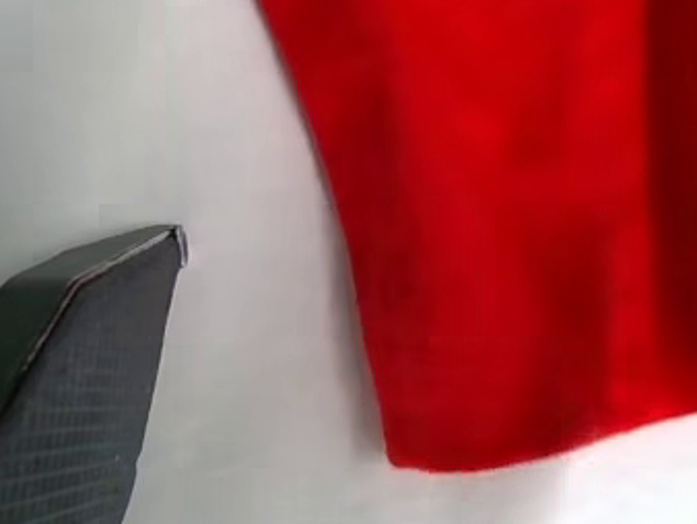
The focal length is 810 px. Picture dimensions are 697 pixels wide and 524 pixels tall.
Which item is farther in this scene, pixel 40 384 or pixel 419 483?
pixel 419 483

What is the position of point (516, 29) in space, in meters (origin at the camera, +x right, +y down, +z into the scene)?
(0.024, -0.034, 0.113)

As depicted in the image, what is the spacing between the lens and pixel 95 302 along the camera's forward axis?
0.080 meters

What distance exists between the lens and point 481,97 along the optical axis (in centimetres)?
11.0

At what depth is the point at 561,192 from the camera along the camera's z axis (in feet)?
0.377

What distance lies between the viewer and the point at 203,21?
0.105 metres

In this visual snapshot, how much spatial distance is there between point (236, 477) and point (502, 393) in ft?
0.118

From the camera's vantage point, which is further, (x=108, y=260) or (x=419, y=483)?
(x=419, y=483)

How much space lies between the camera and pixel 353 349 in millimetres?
110

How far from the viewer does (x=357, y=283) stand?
10.8 centimetres

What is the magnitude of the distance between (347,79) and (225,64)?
0.016 metres

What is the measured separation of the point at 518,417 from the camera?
0.112 metres

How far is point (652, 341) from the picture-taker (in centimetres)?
11.6

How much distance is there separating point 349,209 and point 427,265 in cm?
1.3

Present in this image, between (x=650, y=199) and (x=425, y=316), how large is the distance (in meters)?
0.040

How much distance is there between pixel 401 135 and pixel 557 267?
30 millimetres

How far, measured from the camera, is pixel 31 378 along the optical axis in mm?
67

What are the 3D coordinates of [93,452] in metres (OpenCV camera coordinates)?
(-0.023, 0.017, 0.079)

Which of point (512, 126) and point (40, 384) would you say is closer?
point (40, 384)

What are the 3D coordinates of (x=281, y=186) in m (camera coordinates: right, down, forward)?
(-0.009, -0.010, 0.107)

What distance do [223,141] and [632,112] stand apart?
61 millimetres
